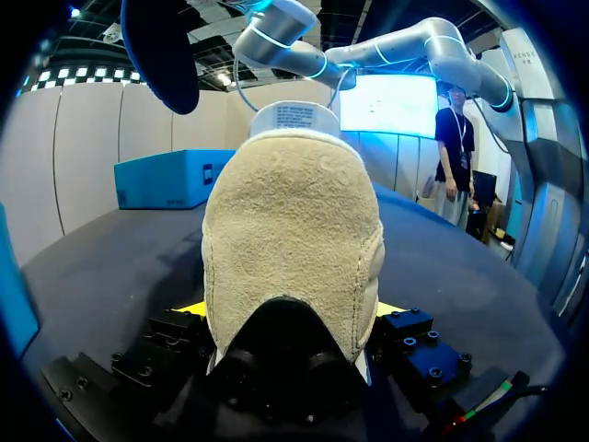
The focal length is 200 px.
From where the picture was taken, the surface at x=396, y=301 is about 15.1 cm away.
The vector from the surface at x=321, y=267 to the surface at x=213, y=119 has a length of 290.4 cm.
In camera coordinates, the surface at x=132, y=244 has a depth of 23.2 cm.
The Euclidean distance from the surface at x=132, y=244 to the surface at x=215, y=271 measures 27.8 cm.
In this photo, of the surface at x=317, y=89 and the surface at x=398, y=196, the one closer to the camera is the surface at x=398, y=196.
